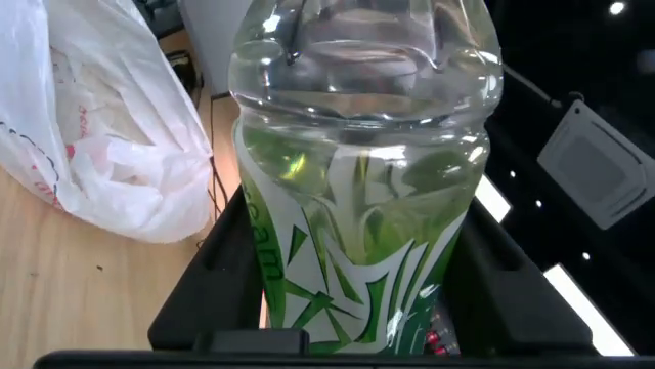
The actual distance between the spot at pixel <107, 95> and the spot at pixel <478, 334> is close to 51.5 cm.
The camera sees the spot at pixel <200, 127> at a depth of 47.6 cm.
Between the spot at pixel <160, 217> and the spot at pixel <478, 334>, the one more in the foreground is the spot at pixel <478, 334>.
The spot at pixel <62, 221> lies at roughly 27.1 cm from the camera.
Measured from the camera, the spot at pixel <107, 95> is 44.7 cm away.
